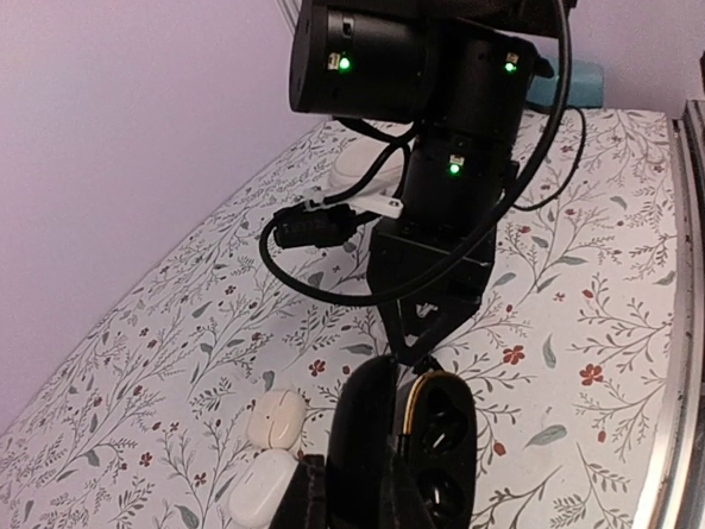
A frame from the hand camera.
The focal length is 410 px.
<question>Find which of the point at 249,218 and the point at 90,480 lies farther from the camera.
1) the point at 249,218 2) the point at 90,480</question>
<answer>1</answer>
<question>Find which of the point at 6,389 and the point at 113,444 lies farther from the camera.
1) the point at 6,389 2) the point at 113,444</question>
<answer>1</answer>
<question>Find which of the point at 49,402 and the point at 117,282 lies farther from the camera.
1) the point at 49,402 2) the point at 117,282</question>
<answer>2</answer>
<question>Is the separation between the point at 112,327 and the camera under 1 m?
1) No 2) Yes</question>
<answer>2</answer>
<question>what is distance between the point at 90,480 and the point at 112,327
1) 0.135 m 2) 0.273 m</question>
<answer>2</answer>
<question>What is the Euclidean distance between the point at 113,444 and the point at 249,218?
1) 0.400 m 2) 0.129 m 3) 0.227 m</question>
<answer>1</answer>
